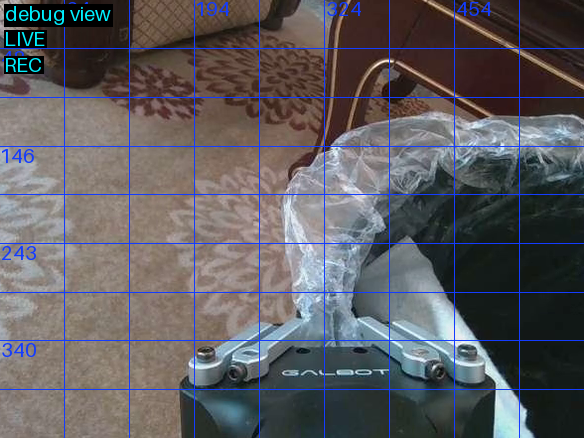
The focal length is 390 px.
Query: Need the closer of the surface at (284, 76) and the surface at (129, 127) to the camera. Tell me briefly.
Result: It looks like the surface at (129, 127) is nearer.
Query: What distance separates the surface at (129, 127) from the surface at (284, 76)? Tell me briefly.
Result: Best guess: 54.9 cm.
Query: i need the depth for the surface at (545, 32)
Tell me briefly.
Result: The depth is 48.5 cm.
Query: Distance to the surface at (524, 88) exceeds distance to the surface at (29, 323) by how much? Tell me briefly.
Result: by 7.0 cm
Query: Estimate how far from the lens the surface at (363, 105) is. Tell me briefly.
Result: Maybe 68.2 cm.
